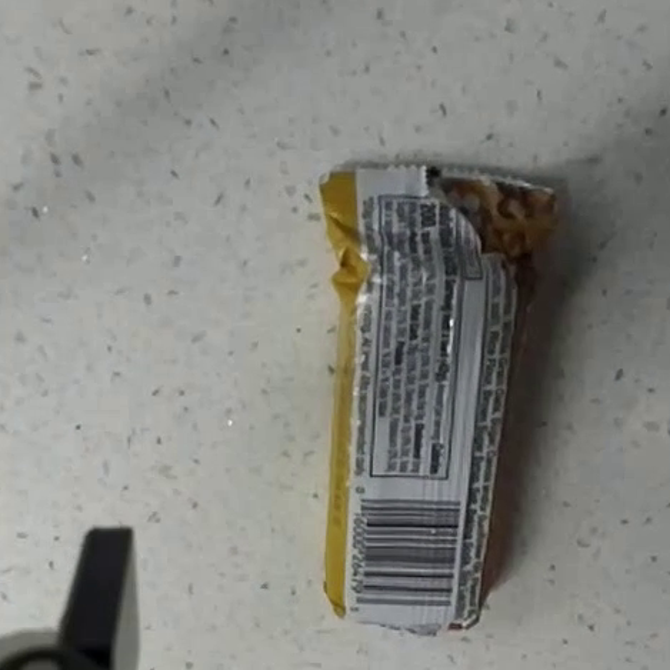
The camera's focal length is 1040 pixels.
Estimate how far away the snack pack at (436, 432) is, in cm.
26.8
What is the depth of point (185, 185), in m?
0.253
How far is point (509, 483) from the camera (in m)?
0.287
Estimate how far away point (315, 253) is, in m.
0.260
